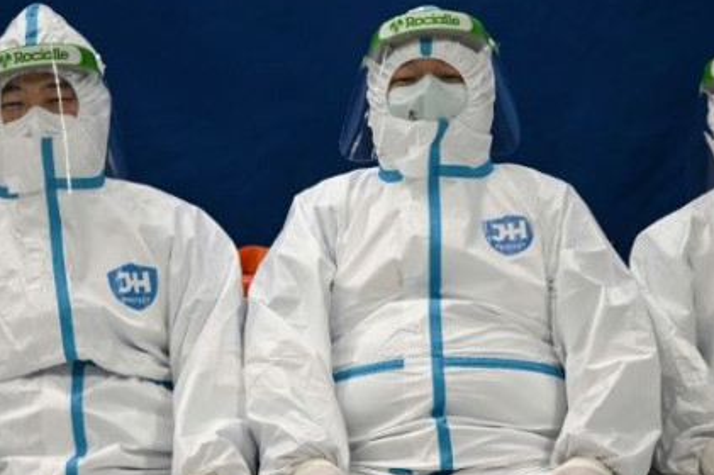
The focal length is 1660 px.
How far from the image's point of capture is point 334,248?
13.0ft

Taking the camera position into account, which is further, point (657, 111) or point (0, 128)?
point (657, 111)

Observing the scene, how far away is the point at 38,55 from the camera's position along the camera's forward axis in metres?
3.86

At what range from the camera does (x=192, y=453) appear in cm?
348

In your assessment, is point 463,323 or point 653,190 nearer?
point 463,323

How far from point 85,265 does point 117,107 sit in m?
1.07

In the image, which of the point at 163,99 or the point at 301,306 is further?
the point at 163,99

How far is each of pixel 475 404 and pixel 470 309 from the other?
0.25 metres

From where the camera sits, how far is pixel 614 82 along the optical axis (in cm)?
487

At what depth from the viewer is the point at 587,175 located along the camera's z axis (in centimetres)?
486

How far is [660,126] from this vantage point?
486cm

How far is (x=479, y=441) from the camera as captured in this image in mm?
3574

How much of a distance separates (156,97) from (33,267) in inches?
45.1

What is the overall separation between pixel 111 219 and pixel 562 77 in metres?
1.60

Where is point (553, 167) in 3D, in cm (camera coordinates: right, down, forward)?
(57, -21, 486)

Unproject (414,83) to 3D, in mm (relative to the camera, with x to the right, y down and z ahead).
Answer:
(139, -372, 4013)

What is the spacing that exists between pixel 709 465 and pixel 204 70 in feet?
6.33

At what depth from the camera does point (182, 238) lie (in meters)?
3.88

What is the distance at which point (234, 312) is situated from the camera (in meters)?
3.79

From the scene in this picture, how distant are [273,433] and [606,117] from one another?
1808 millimetres

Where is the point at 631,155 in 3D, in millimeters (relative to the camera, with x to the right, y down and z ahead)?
(801, -240, 4861)
